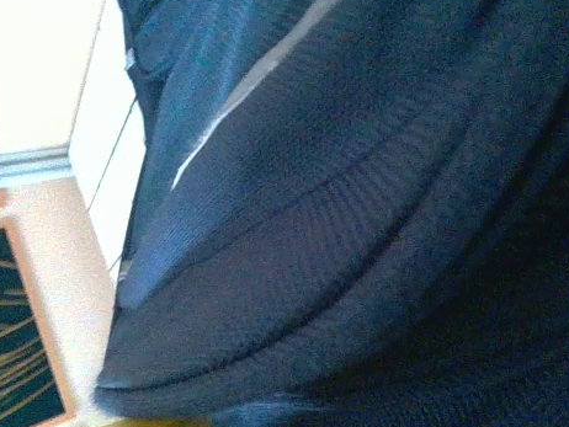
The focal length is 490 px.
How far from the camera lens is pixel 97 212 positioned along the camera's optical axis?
0.723 metres

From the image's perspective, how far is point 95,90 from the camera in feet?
1.969

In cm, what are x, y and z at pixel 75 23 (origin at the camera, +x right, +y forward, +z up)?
(-23.5, 57.0, 21.3)

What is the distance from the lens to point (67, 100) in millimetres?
705

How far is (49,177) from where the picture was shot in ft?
2.754

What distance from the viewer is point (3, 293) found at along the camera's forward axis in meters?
0.748

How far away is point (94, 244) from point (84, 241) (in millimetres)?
16

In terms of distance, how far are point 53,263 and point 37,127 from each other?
21.5 centimetres

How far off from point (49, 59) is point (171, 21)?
42.5 centimetres

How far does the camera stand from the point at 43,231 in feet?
2.643

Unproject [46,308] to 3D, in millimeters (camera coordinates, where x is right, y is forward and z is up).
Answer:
(-372, 765, -149)

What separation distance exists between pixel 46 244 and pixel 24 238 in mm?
33

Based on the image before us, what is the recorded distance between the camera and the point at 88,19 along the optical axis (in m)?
0.566

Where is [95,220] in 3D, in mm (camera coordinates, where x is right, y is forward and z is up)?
(-283, 741, -12)

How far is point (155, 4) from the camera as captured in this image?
27.7 cm

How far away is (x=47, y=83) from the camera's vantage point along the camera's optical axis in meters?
0.654

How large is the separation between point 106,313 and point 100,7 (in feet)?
1.554
